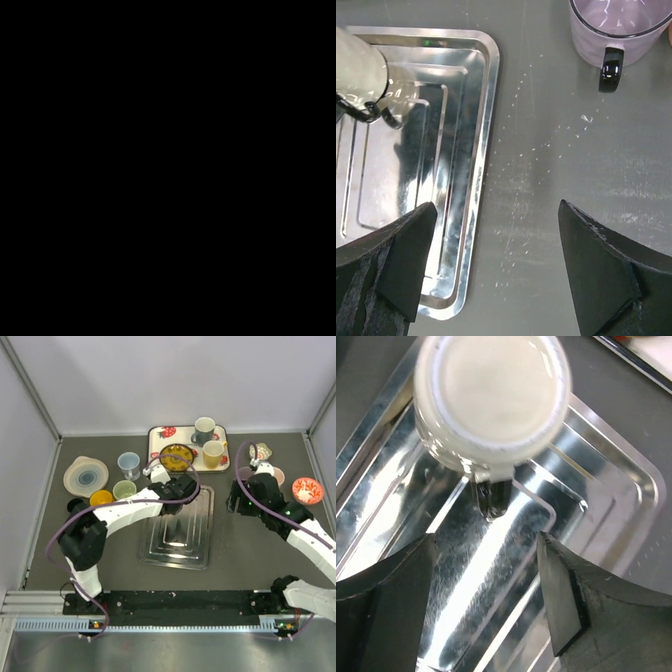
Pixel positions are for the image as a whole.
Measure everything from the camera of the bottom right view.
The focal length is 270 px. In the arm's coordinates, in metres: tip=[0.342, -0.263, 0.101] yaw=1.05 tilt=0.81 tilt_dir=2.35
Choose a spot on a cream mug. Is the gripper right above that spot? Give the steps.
Cream mug: at (492, 399)
Going straight down, the gripper lands at: (459, 518)
Error right in the picture ≈ 0.002 m
Error up in the picture ≈ 0.073 m
Picture right, in the arm's axes = (cos(yaw), sin(yaw)) = (cos(1.05), sin(1.05)) = (0.498, 0.867)
Picture up, in the arm's axes = (-sin(yaw), cos(yaw)) = (-0.867, 0.498)
Move = error right × picture right + error up × picture up = 0.002 × (0.498, 0.867) + 0.073 × (-0.867, 0.498) = (-0.062, 0.038) m
Goal = tip + move = (0.342, -0.263) + (-0.062, 0.038) = (0.280, -0.225) m
Length of the move = √((-0.062)² + 0.038²) = 0.073 m
Lined up (within 0.02 m)? 0.073 ≥ 0.02, so no
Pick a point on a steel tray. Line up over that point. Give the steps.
Steel tray: at (592, 518)
Going straight down, the gripper lands at: (459, 518)
Error right in the picture ≈ 0.124 m
Error up in the picture ≈ -0.005 m
Picture right, in the arm's axes = (cos(yaw), sin(yaw)) = (cos(1.05), sin(1.05)) = (0.498, 0.867)
Picture up, in the arm's axes = (-sin(yaw), cos(yaw)) = (-0.867, 0.498)
Move = error right × picture right + error up × picture up = 0.124 × (0.498, 0.867) + (-0.005) × (-0.867, 0.498) = (0.066, 0.105) m
Goal = tip + move = (0.342, -0.263) + (0.066, 0.105) = (0.408, -0.158) m
Length of the move = √(0.066² + 0.105²) = 0.124 m
Lined up before the move (within 0.02 m)? 0.124 ≥ 0.02, so no
